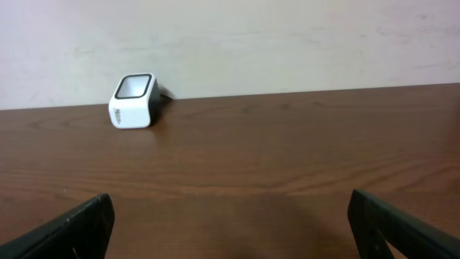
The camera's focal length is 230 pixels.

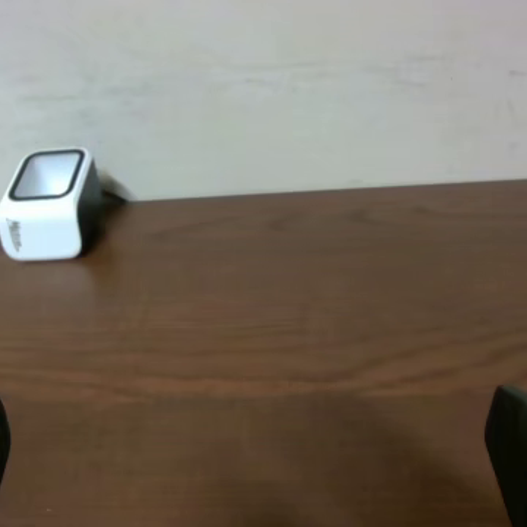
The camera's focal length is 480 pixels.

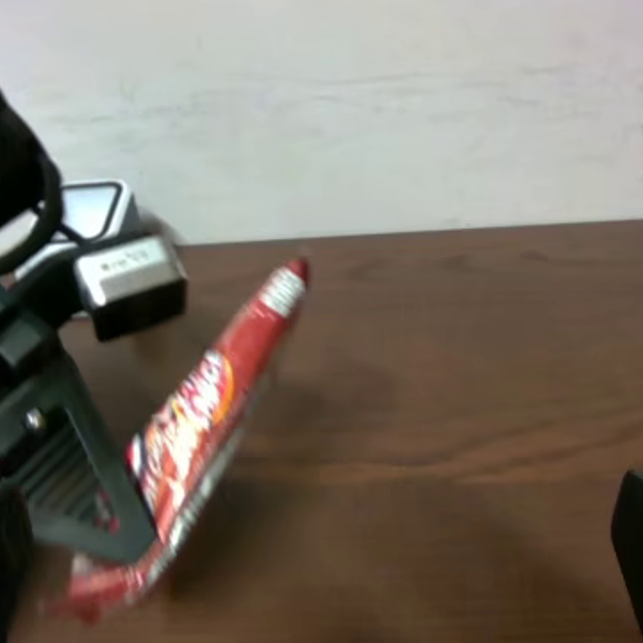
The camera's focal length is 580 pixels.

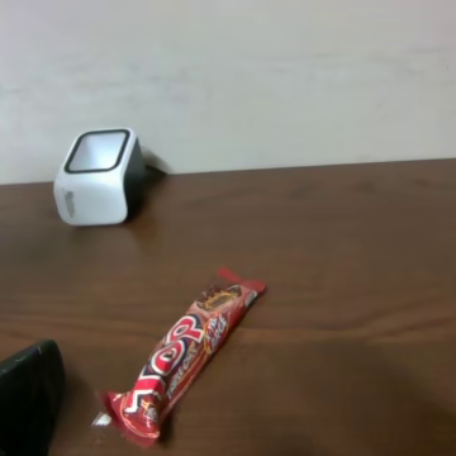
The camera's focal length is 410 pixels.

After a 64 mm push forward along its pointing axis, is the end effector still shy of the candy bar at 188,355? Yes
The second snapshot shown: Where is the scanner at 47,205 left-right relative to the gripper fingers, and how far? Left by 199 mm
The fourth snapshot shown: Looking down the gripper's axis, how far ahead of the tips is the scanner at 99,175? 390 mm
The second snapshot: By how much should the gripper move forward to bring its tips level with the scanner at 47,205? 387 mm
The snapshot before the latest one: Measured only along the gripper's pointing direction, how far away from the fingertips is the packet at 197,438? 109 mm
